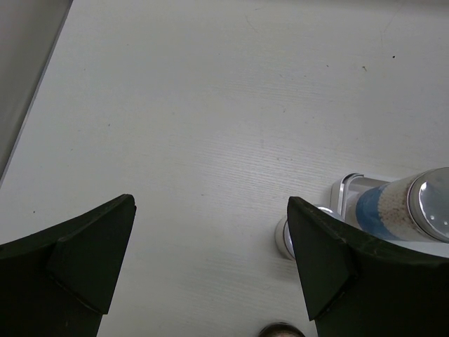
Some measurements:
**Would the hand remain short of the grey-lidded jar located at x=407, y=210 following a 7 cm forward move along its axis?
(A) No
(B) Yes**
(A) No

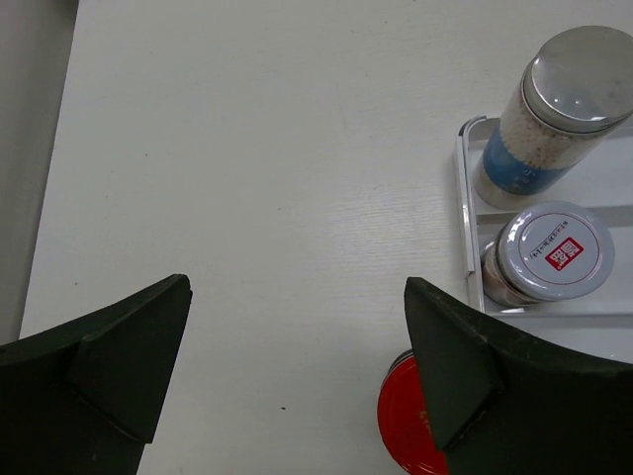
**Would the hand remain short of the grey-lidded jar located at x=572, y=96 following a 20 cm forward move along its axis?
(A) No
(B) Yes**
(A) No

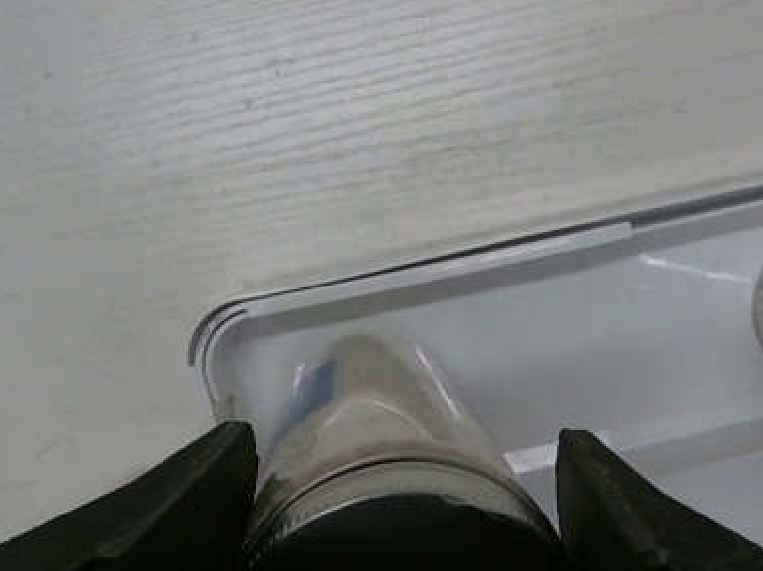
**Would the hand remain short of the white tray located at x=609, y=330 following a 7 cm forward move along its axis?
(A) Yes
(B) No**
(A) Yes

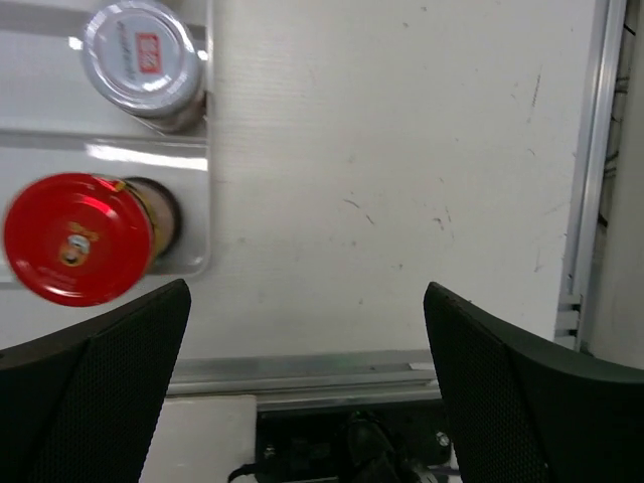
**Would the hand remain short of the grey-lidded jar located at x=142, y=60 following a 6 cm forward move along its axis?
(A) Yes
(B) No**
(A) Yes

